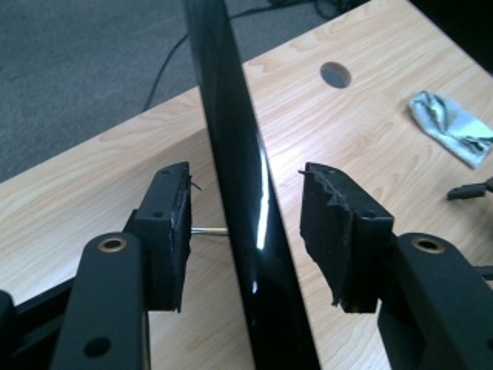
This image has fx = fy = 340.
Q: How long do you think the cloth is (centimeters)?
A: approx. 12.1cm
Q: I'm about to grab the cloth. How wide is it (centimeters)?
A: approx. 5.4cm
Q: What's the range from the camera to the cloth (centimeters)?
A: approx. 46.4cm
